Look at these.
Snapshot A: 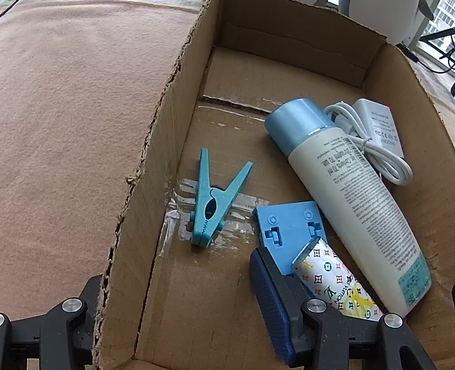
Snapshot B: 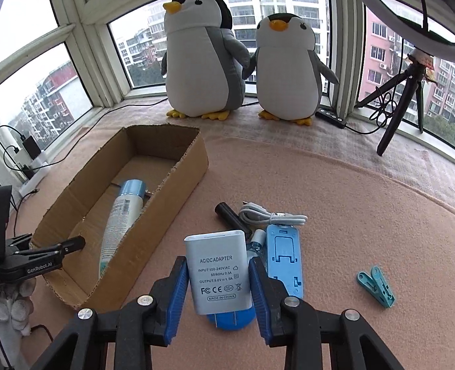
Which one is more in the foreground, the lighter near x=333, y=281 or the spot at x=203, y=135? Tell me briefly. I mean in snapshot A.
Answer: Closer: the lighter near x=333, y=281
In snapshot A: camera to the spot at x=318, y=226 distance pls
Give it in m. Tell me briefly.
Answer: About 0.141m.
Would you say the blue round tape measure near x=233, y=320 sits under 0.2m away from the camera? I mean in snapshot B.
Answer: Yes.
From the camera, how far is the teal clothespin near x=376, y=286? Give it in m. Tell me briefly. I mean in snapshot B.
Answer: The camera is 0.155m from the teal clothespin near x=376, y=286.
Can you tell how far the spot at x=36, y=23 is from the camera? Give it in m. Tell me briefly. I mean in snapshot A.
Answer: 0.219m, roughly.
